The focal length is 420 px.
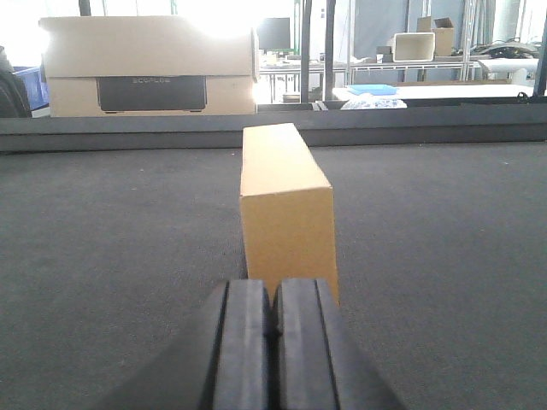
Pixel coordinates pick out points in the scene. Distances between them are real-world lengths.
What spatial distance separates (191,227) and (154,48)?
0.531 m

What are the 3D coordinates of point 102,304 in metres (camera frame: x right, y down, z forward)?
(-0.152, 0.111, 0.401)

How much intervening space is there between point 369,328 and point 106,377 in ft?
0.687

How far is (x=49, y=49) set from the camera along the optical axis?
918mm

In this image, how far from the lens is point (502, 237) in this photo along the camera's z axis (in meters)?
0.512

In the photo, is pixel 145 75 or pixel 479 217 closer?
pixel 479 217

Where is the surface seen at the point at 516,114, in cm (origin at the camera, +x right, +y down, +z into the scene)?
(56.3, -16.2, 95.4)

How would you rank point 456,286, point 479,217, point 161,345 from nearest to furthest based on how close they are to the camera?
point 161,345
point 456,286
point 479,217

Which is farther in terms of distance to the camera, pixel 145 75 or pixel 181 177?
pixel 145 75

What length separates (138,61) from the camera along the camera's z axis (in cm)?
93.1

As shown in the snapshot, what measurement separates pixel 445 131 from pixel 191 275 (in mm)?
750

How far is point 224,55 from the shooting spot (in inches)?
36.79

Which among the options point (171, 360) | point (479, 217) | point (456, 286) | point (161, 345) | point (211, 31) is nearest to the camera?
point (171, 360)

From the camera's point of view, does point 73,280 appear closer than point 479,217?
Yes

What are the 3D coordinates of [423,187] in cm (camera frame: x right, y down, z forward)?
(25.7, 0.2, 68.9)

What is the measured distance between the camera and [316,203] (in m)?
0.224

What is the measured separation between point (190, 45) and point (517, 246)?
0.734 m

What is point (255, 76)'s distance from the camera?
3.250ft

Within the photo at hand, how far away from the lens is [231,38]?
926mm

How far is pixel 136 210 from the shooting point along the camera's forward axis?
62.7cm

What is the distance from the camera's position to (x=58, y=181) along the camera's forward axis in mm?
776

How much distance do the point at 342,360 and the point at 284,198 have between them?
0.467ft

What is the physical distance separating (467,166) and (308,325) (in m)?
0.788
